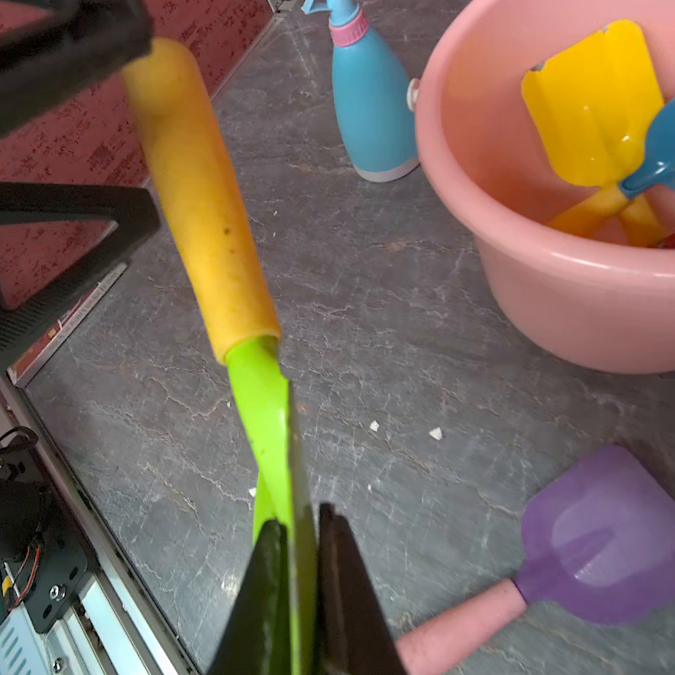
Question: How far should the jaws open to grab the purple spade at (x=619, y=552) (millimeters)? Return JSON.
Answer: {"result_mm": 88}

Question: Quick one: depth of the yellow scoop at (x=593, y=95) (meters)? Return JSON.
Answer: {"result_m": 0.29}

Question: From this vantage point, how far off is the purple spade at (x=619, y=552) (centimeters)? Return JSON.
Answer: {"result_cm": 25}

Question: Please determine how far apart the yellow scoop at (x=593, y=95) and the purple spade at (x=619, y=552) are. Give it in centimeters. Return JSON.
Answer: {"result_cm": 26}

